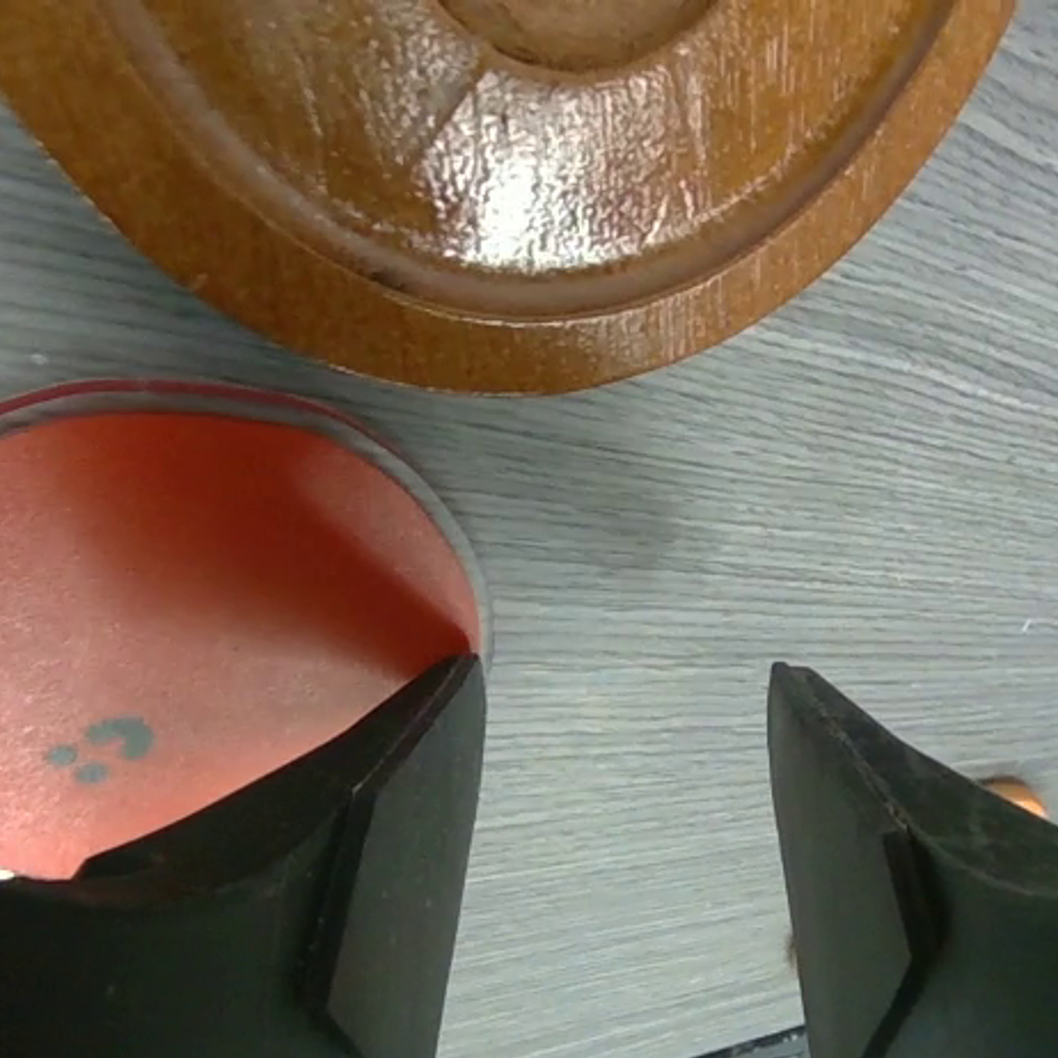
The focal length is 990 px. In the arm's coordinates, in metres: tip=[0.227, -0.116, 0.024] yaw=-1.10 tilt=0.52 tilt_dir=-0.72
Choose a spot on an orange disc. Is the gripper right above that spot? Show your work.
Orange disc: pixel (136, 578)
Going straight down, the gripper lands at: (577, 617)
Offset right in the image ≈ -0.057 m
Offset up in the image ≈ 0.034 m
Image right, in the arm's axes = (cos(yaw), sin(yaw)) = (cos(-1.10), sin(-1.10)) = (0.454, -0.891)
Image up, in the arm's axes = (-sin(yaw), cos(yaw)) = (0.891, 0.454)
Move = offset right × image right + offset up × image up = -0.057 × (0.454, -0.891) + 0.034 × (0.891, 0.454) = (0.004, 0.066) m
New position = tip + move = (0.227, -0.116) + (0.004, 0.066) = (0.231, -0.050) m
Length of the move = √(0.004² + 0.066²) = 0.066 m
Lined up (within 0.02 m)? 0.066 ≥ 0.02, so no
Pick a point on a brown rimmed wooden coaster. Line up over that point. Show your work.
Brown rimmed wooden coaster: pixel (500, 195)
Going straight down, the gripper lands at: (577, 617)
Offset right in the image ≈ -0.011 m
Offset up in the image ≈ 0.073 m
Image right, in the arm's axes = (cos(yaw), sin(yaw)) = (cos(-1.10), sin(-1.10)) = (0.454, -0.891)
Image up, in the arm's axes = (-sin(yaw), cos(yaw)) = (0.891, 0.454)
Move = offset right × image right + offset up × image up = -0.011 × (0.454, -0.891) + 0.073 × (0.891, 0.454) = (0.060, 0.043) m
New position = tip + move = (0.227, -0.116) + (0.060, 0.043) = (0.287, -0.073) m
Length of the move = √(0.060² + 0.043²) = 0.074 m
Lined up before moving (within 0.02 m)? 0.074 ≥ 0.02, so no
